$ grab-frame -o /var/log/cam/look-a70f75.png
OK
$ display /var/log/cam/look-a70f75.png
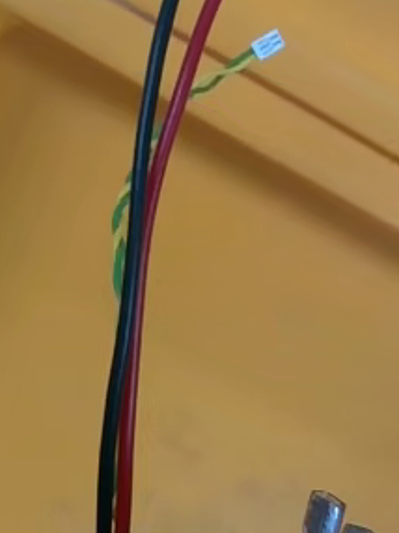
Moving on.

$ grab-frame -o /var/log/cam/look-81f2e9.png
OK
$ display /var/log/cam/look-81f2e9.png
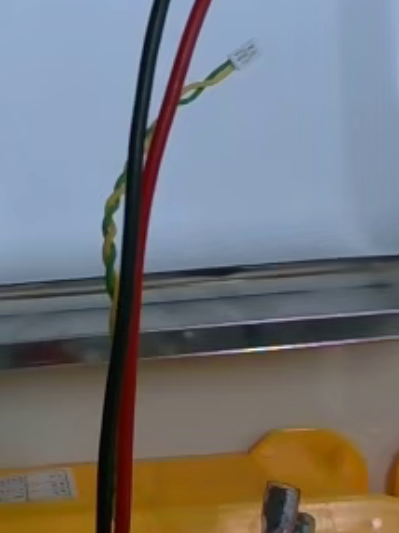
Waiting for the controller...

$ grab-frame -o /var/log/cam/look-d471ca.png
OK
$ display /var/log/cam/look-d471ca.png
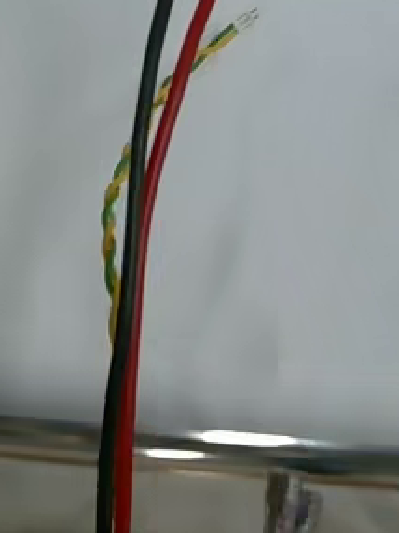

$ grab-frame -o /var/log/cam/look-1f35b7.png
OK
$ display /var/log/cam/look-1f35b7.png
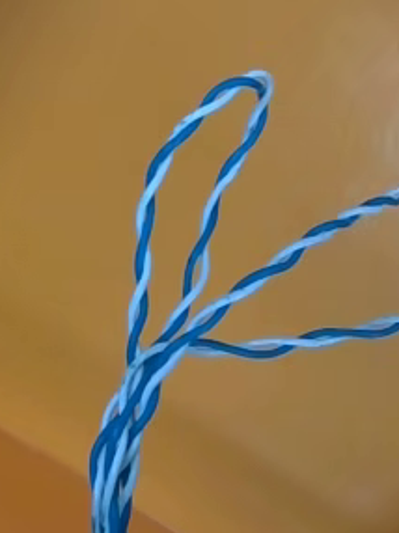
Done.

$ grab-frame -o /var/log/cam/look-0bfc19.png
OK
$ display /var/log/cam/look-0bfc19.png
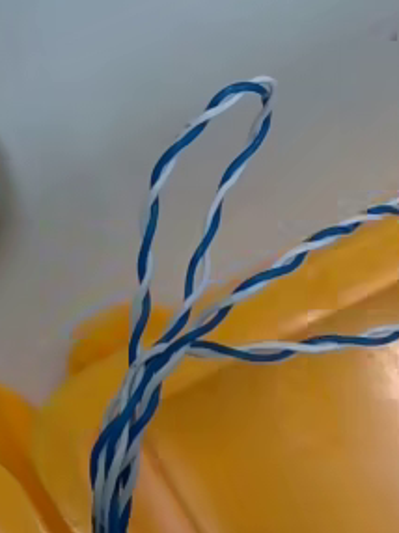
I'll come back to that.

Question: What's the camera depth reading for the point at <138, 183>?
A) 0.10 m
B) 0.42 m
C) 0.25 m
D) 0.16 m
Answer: C

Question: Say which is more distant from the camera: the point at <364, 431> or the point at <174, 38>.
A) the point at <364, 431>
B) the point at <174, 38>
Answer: A

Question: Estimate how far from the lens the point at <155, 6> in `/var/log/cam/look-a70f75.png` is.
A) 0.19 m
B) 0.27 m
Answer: A

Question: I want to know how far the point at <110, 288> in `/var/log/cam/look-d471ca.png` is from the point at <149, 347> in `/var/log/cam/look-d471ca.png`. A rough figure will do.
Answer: 0.02 m

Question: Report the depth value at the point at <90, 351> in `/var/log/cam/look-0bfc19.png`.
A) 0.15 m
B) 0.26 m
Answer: B

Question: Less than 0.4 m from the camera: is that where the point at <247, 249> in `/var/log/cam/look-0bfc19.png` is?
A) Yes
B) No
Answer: A

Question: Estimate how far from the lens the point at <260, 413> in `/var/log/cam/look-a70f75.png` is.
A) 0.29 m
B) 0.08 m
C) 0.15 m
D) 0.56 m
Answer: A

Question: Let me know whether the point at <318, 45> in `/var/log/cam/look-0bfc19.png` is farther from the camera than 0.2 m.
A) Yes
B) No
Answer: A

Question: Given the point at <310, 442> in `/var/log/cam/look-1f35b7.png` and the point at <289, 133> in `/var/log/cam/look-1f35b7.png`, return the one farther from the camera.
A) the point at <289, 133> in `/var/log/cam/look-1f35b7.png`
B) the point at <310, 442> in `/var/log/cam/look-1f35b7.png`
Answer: B

